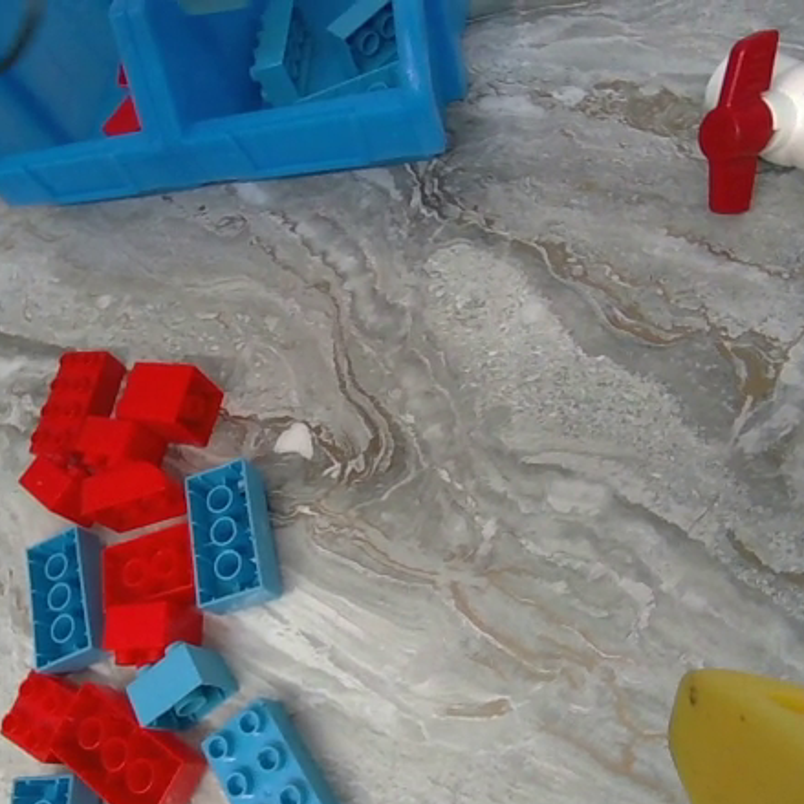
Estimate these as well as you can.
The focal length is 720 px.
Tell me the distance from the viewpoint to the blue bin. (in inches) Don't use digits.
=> Nineteen inches.
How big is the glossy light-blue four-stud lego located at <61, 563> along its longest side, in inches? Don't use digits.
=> Three inches.
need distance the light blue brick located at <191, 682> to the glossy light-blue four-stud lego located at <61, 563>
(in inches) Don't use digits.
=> Four inches.
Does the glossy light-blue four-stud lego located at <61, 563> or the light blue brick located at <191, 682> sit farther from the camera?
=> The glossy light-blue four-stud lego.
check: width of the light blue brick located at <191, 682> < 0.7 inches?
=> Nope.
